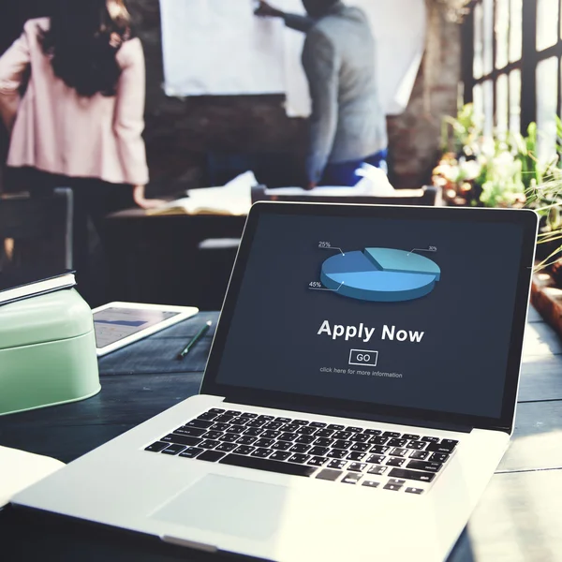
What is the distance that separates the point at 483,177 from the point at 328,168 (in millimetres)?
1871

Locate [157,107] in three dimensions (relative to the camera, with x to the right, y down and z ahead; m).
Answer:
(-0.83, -1.17, 4.72)

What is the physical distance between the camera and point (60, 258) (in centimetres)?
204

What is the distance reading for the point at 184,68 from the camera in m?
4.69

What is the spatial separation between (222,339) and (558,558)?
46cm

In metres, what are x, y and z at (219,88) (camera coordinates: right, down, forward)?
(-0.41, -1.30, 4.71)

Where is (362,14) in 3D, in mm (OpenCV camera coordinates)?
(532, -1731, 4543)

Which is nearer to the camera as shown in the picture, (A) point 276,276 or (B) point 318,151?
(A) point 276,276

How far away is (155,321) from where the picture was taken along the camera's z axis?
4.07 ft

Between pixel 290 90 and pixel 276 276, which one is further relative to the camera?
pixel 290 90

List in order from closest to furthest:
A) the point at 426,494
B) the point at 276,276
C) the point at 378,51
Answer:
the point at 426,494 < the point at 276,276 < the point at 378,51

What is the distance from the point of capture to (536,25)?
8.59 ft

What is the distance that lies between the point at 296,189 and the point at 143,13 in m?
1.54

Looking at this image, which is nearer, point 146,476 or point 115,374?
point 146,476

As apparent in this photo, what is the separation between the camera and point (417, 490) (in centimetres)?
55

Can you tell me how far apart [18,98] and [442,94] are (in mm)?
2834

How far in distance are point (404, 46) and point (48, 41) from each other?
2.35 meters

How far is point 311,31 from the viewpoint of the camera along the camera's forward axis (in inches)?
179

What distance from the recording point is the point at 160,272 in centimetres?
357

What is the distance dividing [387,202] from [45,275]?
122 cm

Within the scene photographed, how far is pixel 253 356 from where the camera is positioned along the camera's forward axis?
0.81 meters

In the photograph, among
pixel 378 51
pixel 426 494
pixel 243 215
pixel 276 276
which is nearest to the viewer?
pixel 426 494

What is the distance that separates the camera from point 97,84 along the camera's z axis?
4.62m
